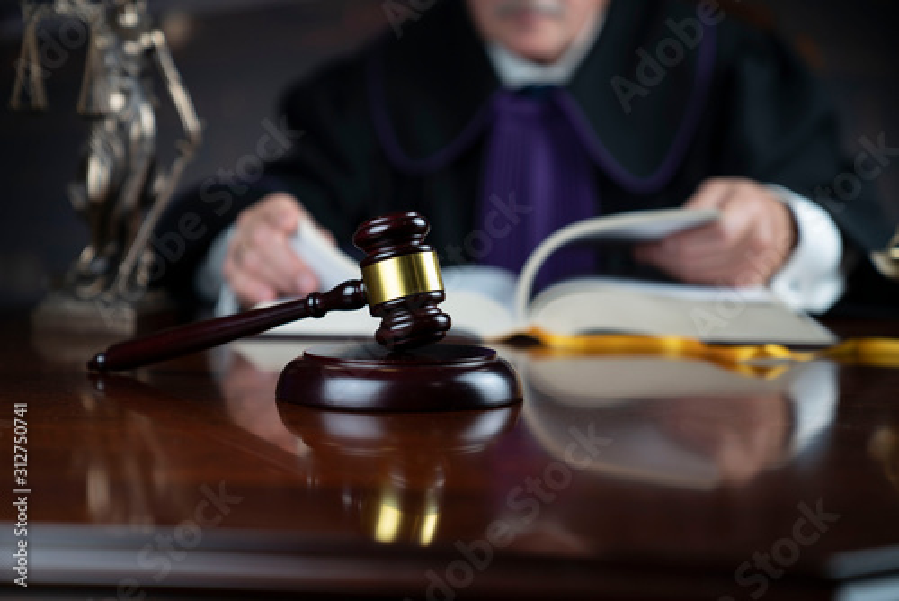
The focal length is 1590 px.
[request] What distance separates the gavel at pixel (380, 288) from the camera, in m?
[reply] 0.704 metres
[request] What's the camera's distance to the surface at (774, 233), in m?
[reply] 1.211 metres
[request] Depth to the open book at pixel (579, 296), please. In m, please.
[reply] 1.003 metres
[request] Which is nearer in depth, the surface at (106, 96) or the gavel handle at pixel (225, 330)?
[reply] the gavel handle at pixel (225, 330)
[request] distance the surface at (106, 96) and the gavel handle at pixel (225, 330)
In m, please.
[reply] 0.517 metres
